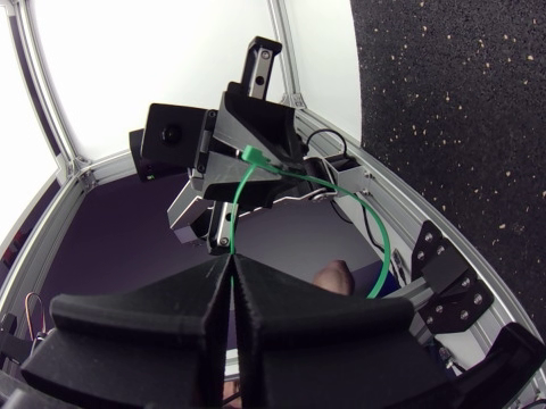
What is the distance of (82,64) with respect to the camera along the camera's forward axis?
52.3 cm

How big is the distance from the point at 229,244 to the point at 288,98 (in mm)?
673

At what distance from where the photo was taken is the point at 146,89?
25.22 inches

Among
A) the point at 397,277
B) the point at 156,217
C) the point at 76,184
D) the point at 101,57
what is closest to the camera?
the point at 397,277

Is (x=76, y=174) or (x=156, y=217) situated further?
(x=156, y=217)

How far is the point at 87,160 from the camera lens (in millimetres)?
690

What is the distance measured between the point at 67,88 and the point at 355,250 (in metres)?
1.60

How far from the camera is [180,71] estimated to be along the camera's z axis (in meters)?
0.65

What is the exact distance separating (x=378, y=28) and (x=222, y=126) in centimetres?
33.3

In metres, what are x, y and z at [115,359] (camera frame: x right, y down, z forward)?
(-0.026, 0.028, 0.032)

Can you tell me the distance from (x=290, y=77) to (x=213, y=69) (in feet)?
0.77

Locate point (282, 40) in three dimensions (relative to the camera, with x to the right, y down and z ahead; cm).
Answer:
(4.4, -47.5, 64.5)

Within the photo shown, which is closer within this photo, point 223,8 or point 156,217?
point 223,8

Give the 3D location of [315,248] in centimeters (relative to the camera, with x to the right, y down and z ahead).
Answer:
(25.9, 26.2, 152.6)

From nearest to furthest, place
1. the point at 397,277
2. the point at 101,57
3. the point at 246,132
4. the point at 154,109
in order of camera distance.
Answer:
the point at 246,132 < the point at 154,109 < the point at 397,277 < the point at 101,57

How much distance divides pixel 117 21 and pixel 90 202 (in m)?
1.83

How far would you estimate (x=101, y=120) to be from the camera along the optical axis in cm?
64.4

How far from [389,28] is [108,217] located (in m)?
2.06

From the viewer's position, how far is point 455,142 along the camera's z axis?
258mm

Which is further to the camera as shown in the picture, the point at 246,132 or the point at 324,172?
the point at 324,172

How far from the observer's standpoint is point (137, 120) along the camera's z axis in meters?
0.69

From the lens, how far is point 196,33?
1.950 feet

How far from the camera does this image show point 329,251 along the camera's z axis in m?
1.51
